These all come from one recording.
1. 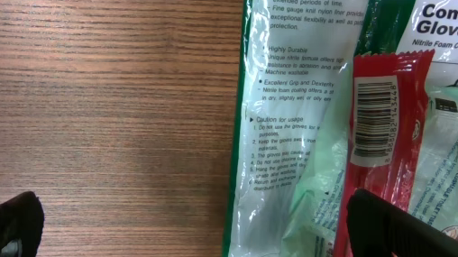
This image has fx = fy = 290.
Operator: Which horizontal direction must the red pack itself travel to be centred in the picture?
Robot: left
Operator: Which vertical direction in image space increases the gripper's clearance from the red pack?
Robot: down
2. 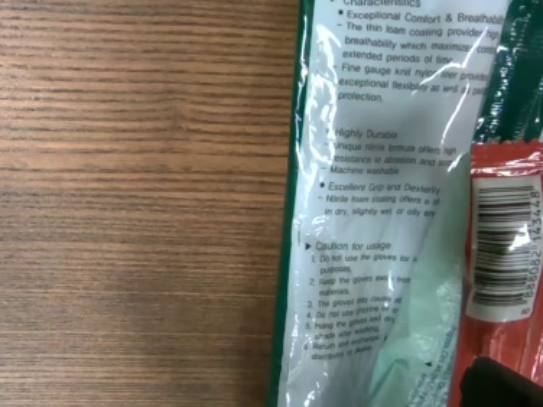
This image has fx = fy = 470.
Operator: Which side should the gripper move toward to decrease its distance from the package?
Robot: right
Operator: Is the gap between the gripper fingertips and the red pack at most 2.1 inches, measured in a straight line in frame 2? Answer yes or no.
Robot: no
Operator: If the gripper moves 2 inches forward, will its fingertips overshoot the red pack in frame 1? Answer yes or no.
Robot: yes
